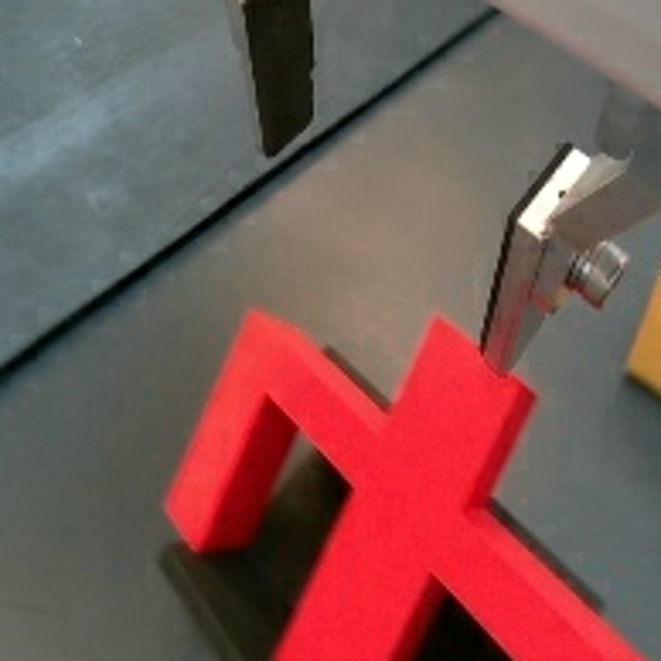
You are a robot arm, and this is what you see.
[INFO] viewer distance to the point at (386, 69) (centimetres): 41.1
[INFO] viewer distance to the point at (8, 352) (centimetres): 28.1
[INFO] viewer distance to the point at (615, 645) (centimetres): 13.2
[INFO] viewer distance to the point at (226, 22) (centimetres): 35.6
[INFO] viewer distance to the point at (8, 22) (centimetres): 30.2
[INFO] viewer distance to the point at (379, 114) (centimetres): 40.1
